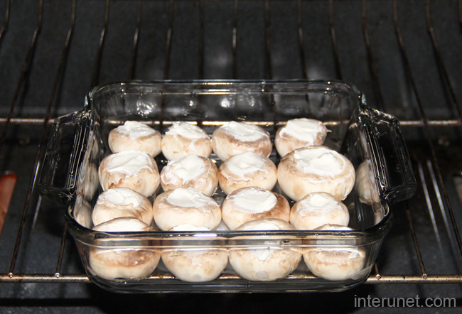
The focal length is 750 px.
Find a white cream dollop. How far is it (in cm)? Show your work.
Location: (122, 225)
Edge pixels: (93, 227), (147, 224)
Size in the image = sqrt((147 - 93)^2 + (227 - 224)^2) = 54 px
True size: about 3.6 cm
Depth = focal length * true size / size in the image = 750 * 3.6 / 54 = 50.0 cm
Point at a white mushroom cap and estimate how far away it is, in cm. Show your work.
Location: (315, 172)
Edge pixels: (277, 171), (354, 174)
Size in the image = sqrt((354 - 277)^2 + (174 - 171)^2) = 77 px
True size: about 5.7 cm
Depth = focal length * true size / size in the image = 750 * 5.7 / 77 = 55.5 cm
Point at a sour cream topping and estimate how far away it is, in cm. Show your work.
Location: (189, 198)
Edge pixels: (168, 196), (216, 202)
Size in the image = sqrt((216 - 168)^2 + (202 - 196)^2) = 48 px
True size: about 3.4 cm
Depth = focal length * true size / size in the image = 750 * 3.4 / 48 = 53.1 cm
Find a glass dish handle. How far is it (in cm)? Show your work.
Location: (389, 155)
Edge pixels: (373, 109), (402, 199)
Size in the image = sqrt((402 - 373)^2 + (199 - 109)^2) = 95 px
True size: about 6.9 cm
Depth = focal length * true size / size in the image = 750 * 6.9 / 95 = 54.5 cm
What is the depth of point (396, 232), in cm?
67.0
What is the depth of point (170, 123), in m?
0.63
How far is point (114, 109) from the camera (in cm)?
61.9
